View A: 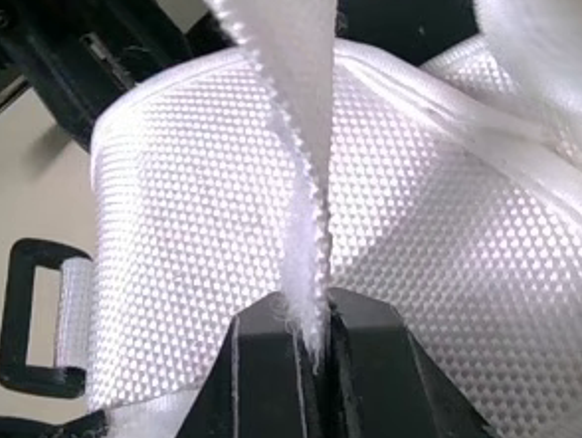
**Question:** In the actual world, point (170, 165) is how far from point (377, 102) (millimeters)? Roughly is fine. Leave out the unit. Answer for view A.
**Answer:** 36

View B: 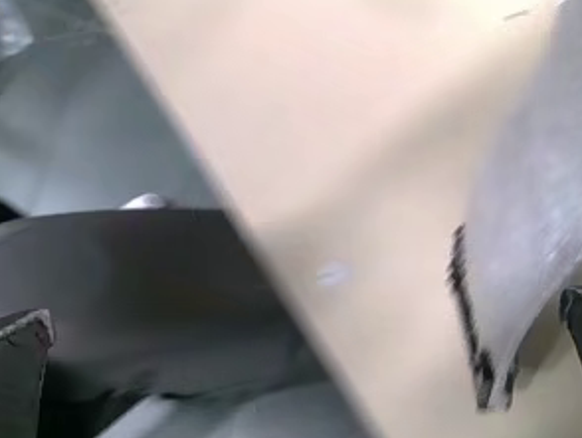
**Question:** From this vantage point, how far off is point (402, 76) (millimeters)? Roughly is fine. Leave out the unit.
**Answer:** 152

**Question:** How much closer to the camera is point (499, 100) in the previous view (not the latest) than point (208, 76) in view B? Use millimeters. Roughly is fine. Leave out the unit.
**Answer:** 50

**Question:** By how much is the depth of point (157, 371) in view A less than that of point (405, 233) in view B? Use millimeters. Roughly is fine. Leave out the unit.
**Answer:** 26

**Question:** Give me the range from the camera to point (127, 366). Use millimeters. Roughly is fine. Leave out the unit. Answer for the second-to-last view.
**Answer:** 116

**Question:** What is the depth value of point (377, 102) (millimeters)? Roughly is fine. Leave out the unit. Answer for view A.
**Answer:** 132

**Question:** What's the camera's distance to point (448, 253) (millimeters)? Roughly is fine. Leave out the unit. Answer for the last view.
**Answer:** 132

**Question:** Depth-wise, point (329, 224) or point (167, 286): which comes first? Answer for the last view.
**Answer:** point (329, 224)

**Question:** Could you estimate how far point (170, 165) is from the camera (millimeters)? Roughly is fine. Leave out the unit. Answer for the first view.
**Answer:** 133

